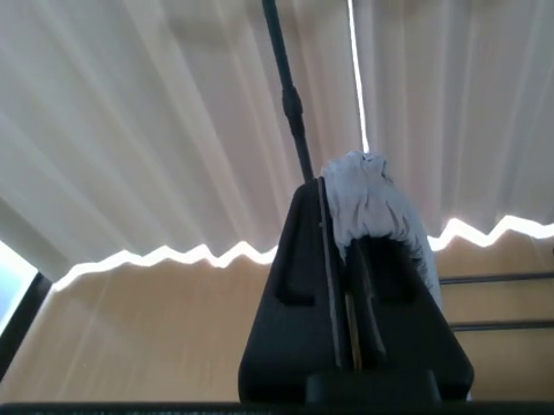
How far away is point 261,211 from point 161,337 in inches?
22.63

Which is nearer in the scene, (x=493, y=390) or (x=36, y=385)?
(x=493, y=390)

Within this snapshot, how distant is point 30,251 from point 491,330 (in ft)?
5.579

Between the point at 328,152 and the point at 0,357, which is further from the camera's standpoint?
the point at 0,357

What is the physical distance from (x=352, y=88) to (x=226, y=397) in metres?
0.974

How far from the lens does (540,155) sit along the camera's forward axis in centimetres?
103.0

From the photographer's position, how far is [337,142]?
1.077 m

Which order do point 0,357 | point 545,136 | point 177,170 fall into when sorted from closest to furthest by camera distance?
1. point 545,136
2. point 177,170
3. point 0,357

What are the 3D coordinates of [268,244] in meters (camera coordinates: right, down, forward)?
(-0.035, 0.146, 1.464)

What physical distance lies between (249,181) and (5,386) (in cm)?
115.1

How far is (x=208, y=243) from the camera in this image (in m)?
1.487

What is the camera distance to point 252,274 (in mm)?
1432

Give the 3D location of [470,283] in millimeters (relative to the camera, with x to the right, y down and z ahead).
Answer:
(637, 250, 1192)

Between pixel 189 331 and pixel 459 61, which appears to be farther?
pixel 189 331

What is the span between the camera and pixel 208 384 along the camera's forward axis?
3.943 feet

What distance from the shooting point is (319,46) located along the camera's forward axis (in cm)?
86.7

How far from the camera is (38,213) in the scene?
1431 millimetres

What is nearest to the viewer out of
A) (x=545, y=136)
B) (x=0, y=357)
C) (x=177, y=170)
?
(x=545, y=136)

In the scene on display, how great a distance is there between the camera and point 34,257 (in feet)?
5.127

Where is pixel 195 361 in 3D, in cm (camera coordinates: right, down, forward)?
(-27.2, 51.4, 126.3)

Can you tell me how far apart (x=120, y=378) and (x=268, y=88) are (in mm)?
1076

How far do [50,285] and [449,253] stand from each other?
5.342 feet

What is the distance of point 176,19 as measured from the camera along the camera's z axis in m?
0.850
